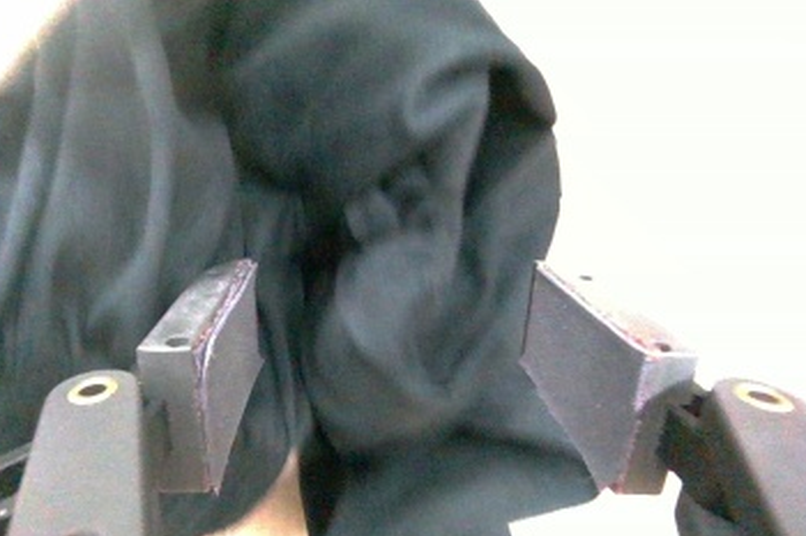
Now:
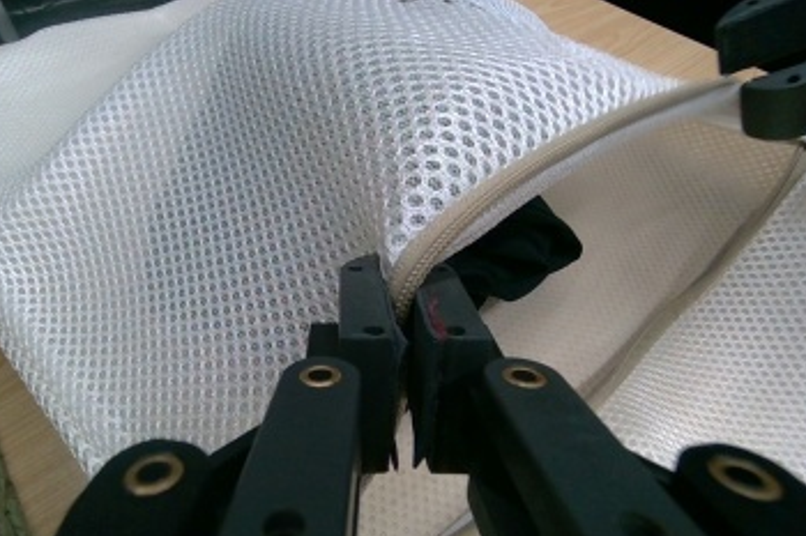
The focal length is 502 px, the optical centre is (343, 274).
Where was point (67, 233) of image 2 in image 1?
out of view
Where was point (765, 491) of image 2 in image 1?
on the gripper
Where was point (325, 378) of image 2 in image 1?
on the gripper
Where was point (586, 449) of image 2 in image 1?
on the gripper
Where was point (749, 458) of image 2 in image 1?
on the gripper
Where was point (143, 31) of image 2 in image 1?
out of view
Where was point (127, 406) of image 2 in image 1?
out of view
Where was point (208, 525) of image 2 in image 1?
on the gripper
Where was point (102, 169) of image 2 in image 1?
out of view
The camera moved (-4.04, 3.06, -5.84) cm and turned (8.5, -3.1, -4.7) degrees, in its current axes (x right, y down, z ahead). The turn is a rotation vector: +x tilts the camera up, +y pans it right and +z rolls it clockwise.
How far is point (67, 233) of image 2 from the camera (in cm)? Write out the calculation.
Match in image 1: out of view, so can't triangulate
Estimated depth ~ 19.6 cm
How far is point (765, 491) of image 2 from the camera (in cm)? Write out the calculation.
Match in image 1: it moves with the camera, so can't triangulate
Estimated depth ~ 5.5 cm
